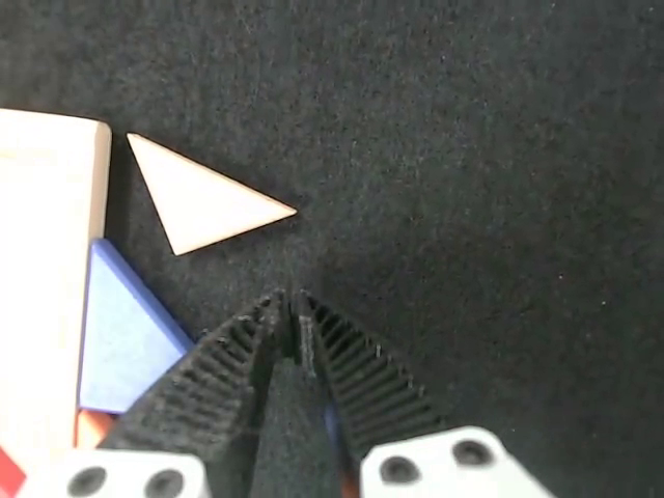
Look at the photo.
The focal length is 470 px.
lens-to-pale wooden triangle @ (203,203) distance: 0.130 meters
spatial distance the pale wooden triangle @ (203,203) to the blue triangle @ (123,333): 0.042 meters
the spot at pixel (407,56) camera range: 0.133 meters
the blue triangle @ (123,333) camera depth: 0.132 meters
